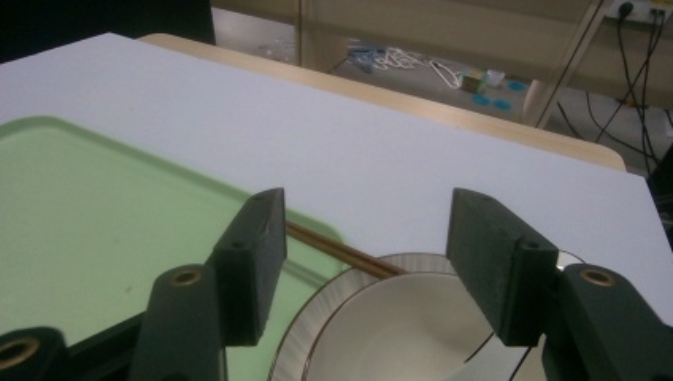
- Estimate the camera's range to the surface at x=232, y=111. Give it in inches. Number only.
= 15.9
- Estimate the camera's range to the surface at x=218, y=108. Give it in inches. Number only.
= 16.0
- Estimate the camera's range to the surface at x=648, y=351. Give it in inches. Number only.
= 1.9
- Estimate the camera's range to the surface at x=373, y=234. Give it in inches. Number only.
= 10.7
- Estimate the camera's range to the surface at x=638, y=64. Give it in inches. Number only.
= 47.2
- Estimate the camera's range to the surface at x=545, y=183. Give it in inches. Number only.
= 13.0
